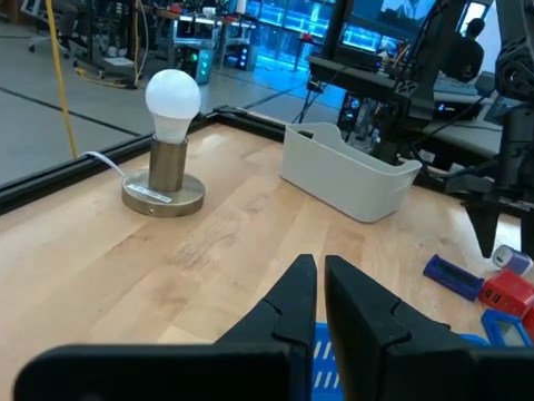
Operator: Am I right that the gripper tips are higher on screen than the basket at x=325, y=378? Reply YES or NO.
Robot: YES.
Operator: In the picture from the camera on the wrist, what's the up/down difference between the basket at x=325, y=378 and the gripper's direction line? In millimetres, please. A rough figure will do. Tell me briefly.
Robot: Move 142 mm down.
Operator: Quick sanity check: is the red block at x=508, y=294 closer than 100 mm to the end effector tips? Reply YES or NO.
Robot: NO
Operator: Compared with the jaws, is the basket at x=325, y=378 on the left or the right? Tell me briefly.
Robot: For the basket at x=325, y=378, it's right.
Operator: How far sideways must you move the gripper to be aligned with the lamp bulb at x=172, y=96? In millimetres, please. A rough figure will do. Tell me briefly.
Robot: Best guess: 129 mm to the left.
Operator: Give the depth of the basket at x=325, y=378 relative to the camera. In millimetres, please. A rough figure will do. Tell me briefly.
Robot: About 249 mm.
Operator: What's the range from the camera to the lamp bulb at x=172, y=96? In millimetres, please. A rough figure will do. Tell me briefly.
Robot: The depth is 378 mm.
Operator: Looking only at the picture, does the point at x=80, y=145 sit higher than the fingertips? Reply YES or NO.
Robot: YES.
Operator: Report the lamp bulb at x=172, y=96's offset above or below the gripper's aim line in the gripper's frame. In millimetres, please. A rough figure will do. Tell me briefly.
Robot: You'd move 33 mm up.
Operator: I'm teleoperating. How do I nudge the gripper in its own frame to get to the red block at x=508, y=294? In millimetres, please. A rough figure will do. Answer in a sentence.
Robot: Shift 229 mm to the right, 166 mm down and 232 mm forward.
